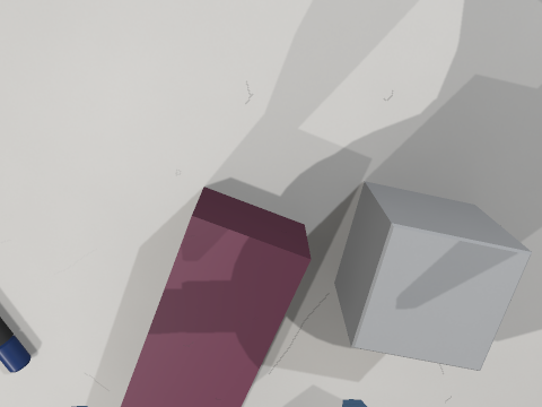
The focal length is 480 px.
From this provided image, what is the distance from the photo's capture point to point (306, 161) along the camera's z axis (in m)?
0.159

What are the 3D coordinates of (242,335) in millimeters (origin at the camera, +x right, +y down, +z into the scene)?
(-9, 41, 149)

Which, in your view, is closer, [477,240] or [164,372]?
[477,240]

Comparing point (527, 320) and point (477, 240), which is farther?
point (527, 320)

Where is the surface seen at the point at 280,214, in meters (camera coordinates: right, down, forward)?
(0.003, 0.004, 0.165)

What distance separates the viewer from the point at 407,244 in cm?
12.6

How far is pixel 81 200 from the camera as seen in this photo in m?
0.163

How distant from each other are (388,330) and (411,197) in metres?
0.044

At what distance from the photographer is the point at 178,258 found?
140mm

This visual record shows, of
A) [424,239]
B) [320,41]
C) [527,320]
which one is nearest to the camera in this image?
[424,239]

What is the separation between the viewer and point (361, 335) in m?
0.135

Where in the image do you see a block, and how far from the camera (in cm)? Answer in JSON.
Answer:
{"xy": [219, 305], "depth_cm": 14.5}

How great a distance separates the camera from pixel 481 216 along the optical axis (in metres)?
0.150

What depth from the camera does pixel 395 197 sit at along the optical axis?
150mm

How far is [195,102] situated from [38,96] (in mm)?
49

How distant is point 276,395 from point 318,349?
2.7 cm

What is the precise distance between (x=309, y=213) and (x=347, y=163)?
0.021 m

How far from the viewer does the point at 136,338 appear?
181 millimetres
